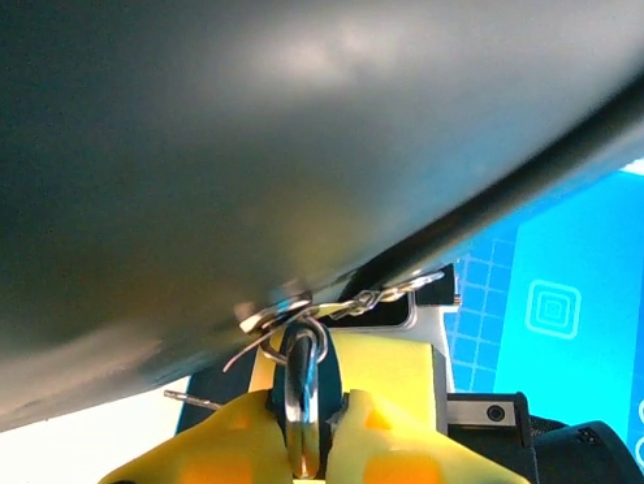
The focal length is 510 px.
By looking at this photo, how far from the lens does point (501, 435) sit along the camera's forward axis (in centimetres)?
17.7

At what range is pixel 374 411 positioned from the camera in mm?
82

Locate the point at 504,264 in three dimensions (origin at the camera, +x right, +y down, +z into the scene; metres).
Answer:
(0.267, 0.033, 0.752)

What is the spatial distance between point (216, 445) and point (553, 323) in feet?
2.484

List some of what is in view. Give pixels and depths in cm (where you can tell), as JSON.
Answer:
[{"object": "dark swirl-painted box", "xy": [212, 125]}, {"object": "padlock", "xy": [302, 405], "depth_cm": 8.1}]

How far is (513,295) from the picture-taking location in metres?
0.743

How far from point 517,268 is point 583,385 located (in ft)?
0.607

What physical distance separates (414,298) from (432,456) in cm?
13.9

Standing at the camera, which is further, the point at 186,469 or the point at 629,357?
the point at 629,357

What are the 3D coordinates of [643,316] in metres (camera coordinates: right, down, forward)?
(0.465, 0.108, 0.745)

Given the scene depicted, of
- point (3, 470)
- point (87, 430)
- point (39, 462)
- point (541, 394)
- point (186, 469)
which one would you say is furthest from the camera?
point (541, 394)

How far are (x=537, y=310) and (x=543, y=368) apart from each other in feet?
0.270

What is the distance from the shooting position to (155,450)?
68mm

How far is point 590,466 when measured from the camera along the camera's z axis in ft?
0.706

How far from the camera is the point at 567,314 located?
29.19 inches

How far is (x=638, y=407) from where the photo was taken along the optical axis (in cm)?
71.8

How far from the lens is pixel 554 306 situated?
74.3 cm

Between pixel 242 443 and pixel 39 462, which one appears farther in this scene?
pixel 39 462
